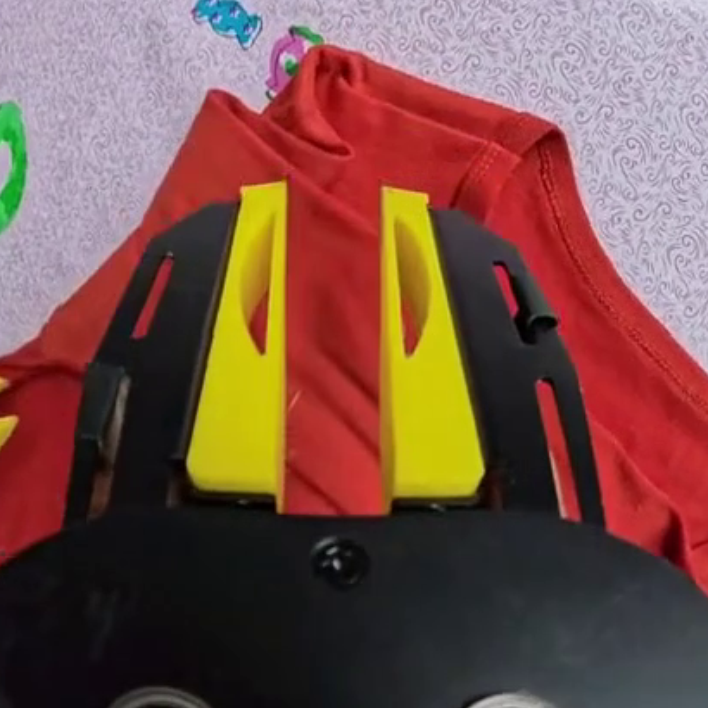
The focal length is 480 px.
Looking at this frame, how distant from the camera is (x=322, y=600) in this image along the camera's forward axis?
5.3 cm

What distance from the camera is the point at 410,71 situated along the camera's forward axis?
252 millimetres

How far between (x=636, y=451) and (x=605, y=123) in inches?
7.87

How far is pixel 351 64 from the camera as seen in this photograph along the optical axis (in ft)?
0.823

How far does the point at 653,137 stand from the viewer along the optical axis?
0.757 feet

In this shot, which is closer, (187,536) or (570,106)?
(187,536)

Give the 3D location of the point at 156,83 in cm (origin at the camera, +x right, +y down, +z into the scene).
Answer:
(-14.5, -18.4, 29.0)

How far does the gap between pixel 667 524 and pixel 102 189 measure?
1.525 feet

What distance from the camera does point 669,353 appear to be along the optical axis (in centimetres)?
26.0

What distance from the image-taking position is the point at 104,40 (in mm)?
292

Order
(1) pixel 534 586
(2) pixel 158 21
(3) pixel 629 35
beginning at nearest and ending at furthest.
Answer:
(1) pixel 534 586 → (3) pixel 629 35 → (2) pixel 158 21

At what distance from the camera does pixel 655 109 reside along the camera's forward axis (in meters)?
0.225

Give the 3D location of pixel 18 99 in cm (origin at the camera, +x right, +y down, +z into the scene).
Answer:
(-30.6, -20.3, 32.7)

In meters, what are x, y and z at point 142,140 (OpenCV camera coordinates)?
(-0.155, -0.145, 0.304)

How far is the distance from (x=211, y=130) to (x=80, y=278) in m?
0.169

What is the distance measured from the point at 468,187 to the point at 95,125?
0.284 metres

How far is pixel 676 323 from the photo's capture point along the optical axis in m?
0.258

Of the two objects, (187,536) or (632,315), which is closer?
(187,536)

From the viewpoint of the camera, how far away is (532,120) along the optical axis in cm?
23.6

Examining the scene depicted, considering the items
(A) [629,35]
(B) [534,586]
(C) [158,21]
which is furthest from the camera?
(C) [158,21]

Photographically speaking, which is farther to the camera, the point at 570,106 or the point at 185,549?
the point at 570,106

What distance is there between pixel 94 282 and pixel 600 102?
366 mm

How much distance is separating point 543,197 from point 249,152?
0.178 m
